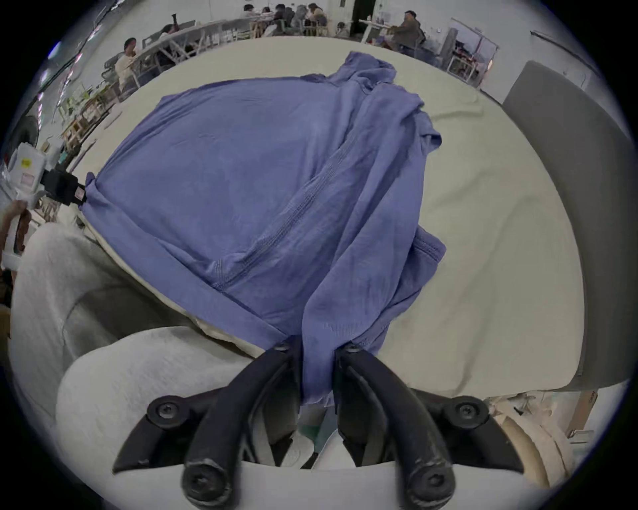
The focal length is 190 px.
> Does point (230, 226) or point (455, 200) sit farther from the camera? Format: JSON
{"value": "point (455, 200)"}
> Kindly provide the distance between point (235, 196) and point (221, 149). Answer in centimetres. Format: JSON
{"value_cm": 5.2}
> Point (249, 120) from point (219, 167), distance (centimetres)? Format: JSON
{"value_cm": 5.9}
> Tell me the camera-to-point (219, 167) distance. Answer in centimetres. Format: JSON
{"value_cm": 12.9}
